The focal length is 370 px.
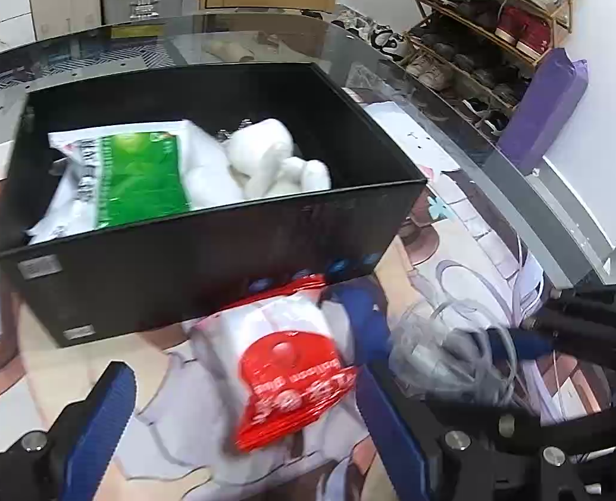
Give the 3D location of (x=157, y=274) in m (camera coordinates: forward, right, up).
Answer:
(0.128, -0.056, -0.009)

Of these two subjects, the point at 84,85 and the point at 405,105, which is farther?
the point at 405,105

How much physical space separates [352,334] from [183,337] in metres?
0.085

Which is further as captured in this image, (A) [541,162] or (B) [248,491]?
(A) [541,162]

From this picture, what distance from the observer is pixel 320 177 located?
16.8 centimetres

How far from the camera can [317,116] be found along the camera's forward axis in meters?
0.219

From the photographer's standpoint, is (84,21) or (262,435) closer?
(262,435)

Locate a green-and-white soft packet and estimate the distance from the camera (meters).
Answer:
(136,177), 0.139 meters

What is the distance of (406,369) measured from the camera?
0.539 ft

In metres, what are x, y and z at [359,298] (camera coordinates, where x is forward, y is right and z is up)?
(0.201, 0.029, -0.026)

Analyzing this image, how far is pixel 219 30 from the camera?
498mm

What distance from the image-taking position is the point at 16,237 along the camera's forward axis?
101mm

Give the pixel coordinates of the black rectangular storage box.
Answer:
(202,255)

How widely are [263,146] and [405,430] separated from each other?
160 mm

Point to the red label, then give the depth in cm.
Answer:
(285, 362), 14.3 cm

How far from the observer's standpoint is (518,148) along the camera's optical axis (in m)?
1.187

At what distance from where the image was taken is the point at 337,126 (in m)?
0.204

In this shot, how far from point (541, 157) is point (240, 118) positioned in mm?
1516

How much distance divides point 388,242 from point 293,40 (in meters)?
0.517

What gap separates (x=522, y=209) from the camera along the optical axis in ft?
1.098

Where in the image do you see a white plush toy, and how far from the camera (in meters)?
[273, 159], 0.171 meters
